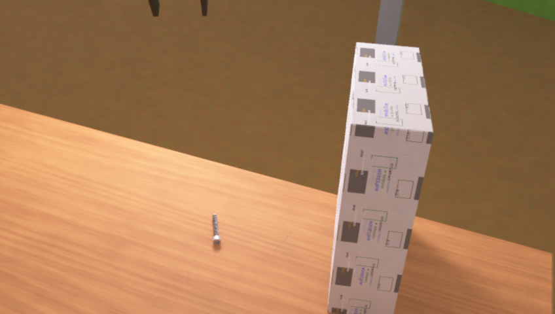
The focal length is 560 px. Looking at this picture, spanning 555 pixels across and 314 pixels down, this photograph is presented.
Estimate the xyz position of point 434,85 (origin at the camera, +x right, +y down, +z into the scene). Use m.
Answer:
(0.697, -0.319, 2.507)

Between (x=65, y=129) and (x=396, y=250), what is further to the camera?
(x=65, y=129)

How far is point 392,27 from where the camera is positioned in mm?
2297

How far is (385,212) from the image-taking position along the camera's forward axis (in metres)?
0.468

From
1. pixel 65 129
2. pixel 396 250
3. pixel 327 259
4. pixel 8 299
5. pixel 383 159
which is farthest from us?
pixel 65 129

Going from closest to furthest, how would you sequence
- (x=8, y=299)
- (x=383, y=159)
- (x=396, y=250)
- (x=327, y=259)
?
1. (x=383, y=159)
2. (x=396, y=250)
3. (x=8, y=299)
4. (x=327, y=259)

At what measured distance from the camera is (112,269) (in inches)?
22.89

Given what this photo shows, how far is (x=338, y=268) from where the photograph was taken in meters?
0.511

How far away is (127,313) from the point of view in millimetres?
534

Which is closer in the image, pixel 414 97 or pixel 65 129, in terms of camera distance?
pixel 414 97

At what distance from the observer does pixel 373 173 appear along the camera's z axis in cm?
44.9

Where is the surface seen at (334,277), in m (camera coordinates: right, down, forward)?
(0.052, 0.110, 0.517)

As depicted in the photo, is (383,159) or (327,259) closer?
(383,159)

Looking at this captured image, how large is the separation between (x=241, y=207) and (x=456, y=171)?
1.443 metres

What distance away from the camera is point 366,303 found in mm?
530

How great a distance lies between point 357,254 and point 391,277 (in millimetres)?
40

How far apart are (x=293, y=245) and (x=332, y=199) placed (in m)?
0.098

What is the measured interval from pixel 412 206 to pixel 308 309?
0.159 m

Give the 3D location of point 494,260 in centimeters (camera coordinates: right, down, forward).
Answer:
(23.6, 11.2, 61.3)

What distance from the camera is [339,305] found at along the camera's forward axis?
0.536 metres

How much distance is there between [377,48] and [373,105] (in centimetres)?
12.1

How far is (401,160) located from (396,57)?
5.44 inches

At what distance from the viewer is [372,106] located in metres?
0.452
